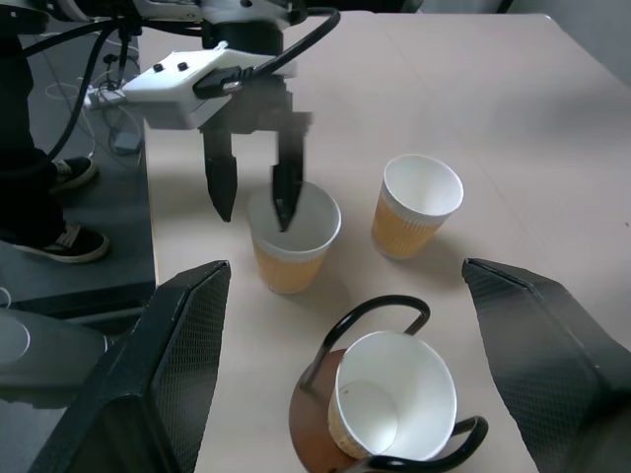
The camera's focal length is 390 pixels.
How far back from the lens is point (97, 248)? Roughly 109.7 centimeters.
Please give distance of point (558, 318) from point (464, 165). Roughly 44.9 centimeters.
Is the camera more than 2.9 centimeters away from point (558, 318)? Yes.
I'd like the distance from the camera to point (198, 347). Roughly 7.7 centimeters.
How far into the scene is point (464, 165), counting from the camera? Roughly 47.9 centimeters.
How far does point (256, 219) lie from the point of view of this shot? Roughly 30.5 centimeters.
Is it point (203, 410) or point (254, 421) that's closer to the camera? Point (203, 410).
Distance from point (198, 347) to point (97, 248)? Roughly 117.5 centimeters.
